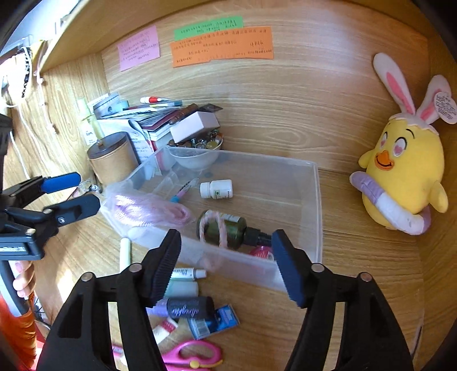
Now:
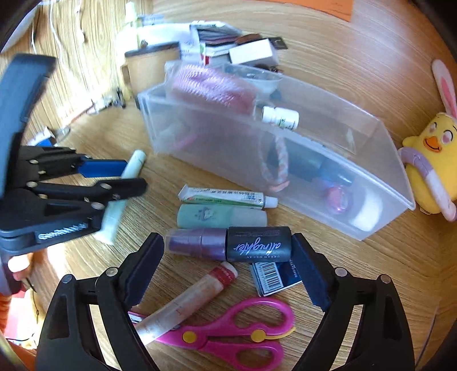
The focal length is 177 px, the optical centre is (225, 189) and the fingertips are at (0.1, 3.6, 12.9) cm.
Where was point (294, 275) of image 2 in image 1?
[222, 324]
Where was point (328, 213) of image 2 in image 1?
[255, 273]
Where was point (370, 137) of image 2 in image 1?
[306, 184]
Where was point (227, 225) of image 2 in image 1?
[168, 297]
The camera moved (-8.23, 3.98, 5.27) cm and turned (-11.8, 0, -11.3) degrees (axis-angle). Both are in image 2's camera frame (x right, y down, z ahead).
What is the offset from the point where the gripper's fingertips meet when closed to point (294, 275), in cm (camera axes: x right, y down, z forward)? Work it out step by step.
Match in image 1: (222, 324)
Lens distortion: too large to triangulate
Depth ≈ 11.3 cm
Right of the camera ≈ 5.2 cm
Down from the camera ≈ 6.4 cm
Offset = (right, down, depth) − fingertips = (5.2, 6.4, 11.3) − (0.1, 3.6, 12.9) = (5.1, 2.8, -1.6) cm
Between the fingers? no
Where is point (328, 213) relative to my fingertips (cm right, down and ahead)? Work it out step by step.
Match in image 1: (255, 273)
Lens distortion: too large to triangulate
Depth ≈ 13.5 cm
Right of the camera ≈ 9.0 cm
Down from the camera ≈ 2.1 cm
Offset = (right, down, depth) − fingertips = (9.0, 2.1, 13.5) − (0.1, 3.6, 12.9) = (8.9, -1.5, 0.6) cm
Between the fingers? no
